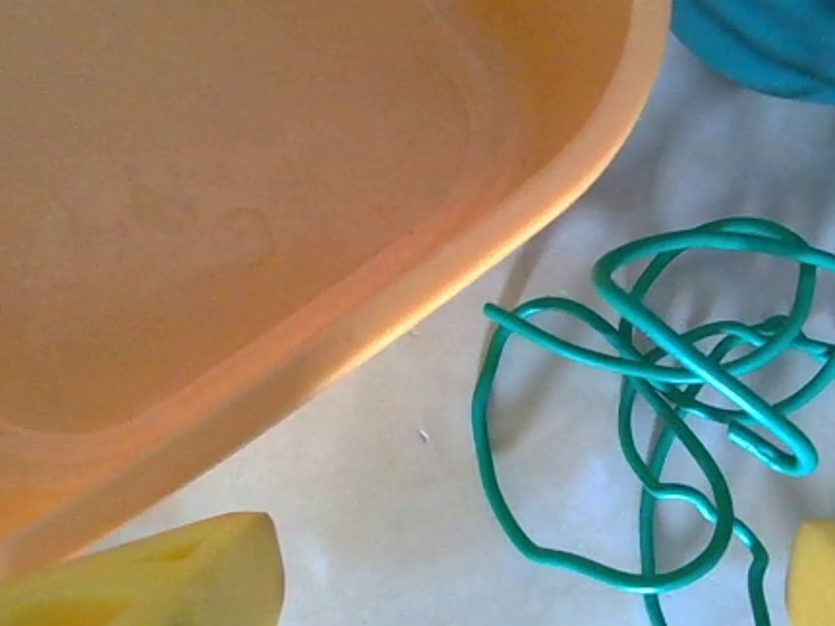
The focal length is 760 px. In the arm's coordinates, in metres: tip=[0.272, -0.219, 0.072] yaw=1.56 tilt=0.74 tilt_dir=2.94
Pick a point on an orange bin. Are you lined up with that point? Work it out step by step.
Orange bin: at (267, 68)
Where the gripper would land if it went straight down: (482, 532)
Offset right in the image ≈ -0.048 m
Offset up in the image ≈ 0.094 m
Image right, in the arm's axes = (cos(yaw), sin(yaw)) = (cos(1.56), sin(1.56)) = (0.011, 1.000)
Image up, in the arm's axes = (-sin(yaw), cos(yaw)) = (-1.000, 0.011)
Move = offset right · image right + offset up · image up = -0.048 · (0.011, 1.000) + 0.094 · (-1.000, 0.011) = (-0.095, -0.047) m
Target = tip + move = (0.272, -0.219) + (-0.095, -0.047) = (0.177, -0.266) m
Distance to move = √((-0.095)² + (-0.047)²) = 0.106 m
Lined up (within 0.02 m)? 0.106 ≥ 0.02, so no
